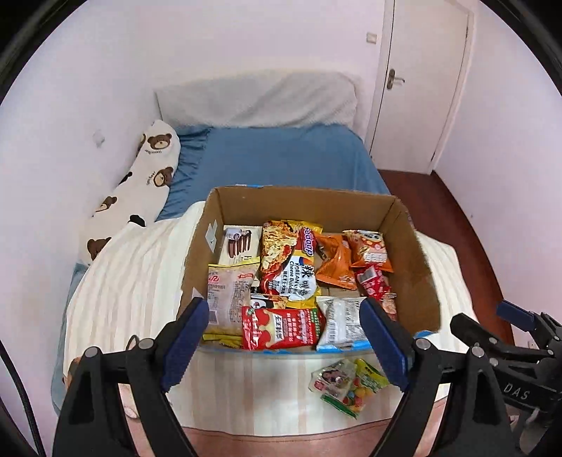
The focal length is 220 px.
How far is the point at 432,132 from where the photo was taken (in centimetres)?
149.1

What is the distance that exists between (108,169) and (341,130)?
1522 mm

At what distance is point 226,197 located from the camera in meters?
0.348

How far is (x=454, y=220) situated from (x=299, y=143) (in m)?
1.537

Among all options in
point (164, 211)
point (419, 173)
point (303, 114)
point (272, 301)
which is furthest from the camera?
point (419, 173)

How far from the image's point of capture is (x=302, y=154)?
1.171 metres

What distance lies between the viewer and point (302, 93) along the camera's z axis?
1260mm

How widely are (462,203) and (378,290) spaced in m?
1.956

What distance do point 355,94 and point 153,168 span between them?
1.477 meters

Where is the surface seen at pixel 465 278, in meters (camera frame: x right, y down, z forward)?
(1.356, 0.295, 1.145)

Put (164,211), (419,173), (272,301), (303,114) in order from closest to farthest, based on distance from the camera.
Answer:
(272,301), (164,211), (303,114), (419,173)

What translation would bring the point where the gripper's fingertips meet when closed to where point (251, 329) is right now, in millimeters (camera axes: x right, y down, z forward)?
(-39, 77, 116)

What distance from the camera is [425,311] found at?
0.810 ft

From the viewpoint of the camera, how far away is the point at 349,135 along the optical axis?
4.379 ft

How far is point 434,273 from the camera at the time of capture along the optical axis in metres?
0.369

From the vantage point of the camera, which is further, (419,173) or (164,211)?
(419,173)

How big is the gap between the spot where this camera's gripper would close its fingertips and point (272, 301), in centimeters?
17.7

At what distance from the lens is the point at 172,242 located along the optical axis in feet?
1.219

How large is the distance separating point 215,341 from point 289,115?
1529 millimetres

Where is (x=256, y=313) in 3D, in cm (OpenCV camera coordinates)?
(-3.3, 9.5, 26.0)

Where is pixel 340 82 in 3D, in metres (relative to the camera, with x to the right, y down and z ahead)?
(0.403, -1.105, 1.188)

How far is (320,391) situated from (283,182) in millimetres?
923

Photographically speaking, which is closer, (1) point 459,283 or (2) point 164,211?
(1) point 459,283

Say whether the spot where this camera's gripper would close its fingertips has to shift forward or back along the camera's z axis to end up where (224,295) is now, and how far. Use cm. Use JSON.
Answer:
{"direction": "forward", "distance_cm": 14.6}

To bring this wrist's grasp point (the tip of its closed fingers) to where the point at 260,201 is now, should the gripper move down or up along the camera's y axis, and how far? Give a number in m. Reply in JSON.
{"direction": "up", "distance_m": 0.098}

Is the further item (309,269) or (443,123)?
(443,123)

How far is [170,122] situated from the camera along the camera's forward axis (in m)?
1.328
